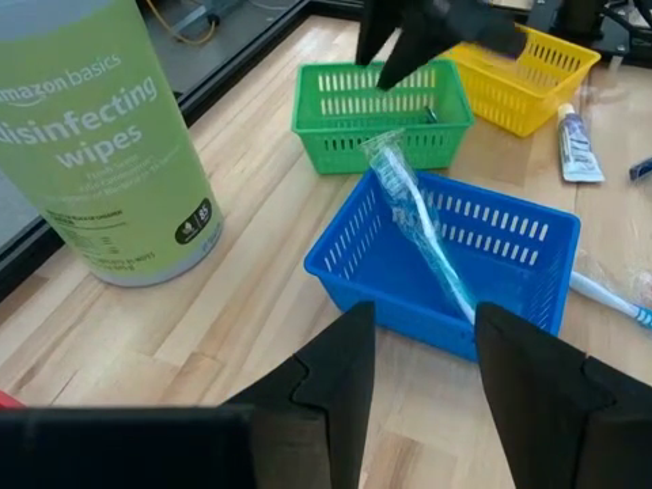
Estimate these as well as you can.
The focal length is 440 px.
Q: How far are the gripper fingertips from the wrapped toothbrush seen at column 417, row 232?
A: Around 19.3 centimetres, I'd say.
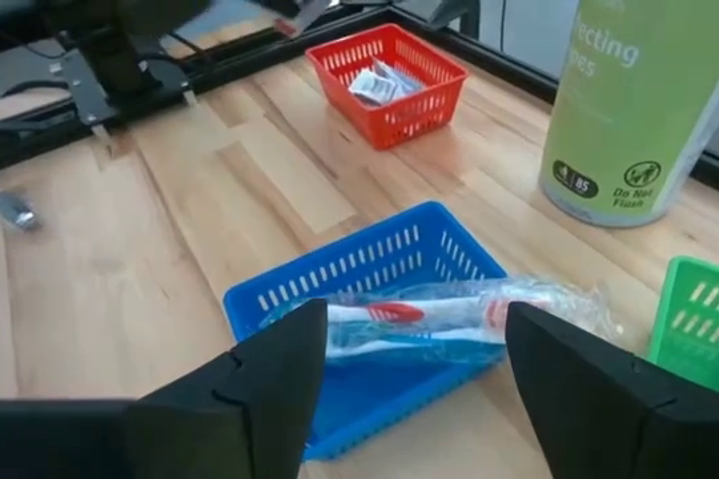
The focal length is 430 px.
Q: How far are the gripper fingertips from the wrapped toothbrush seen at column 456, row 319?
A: Around 11.4 centimetres, I'd say.
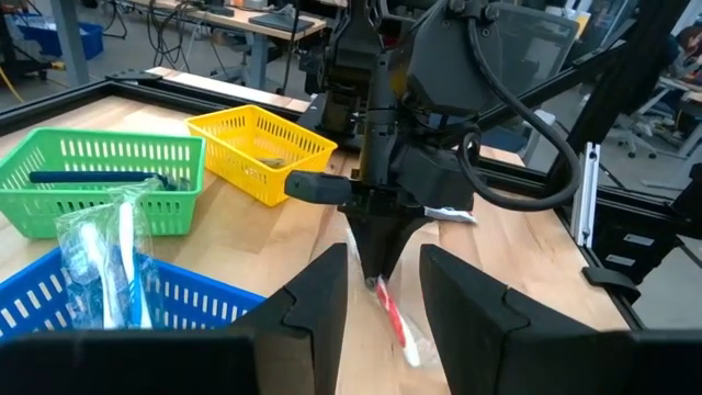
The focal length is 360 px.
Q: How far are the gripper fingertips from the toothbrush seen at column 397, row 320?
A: Around 20.7 centimetres, I'd say.
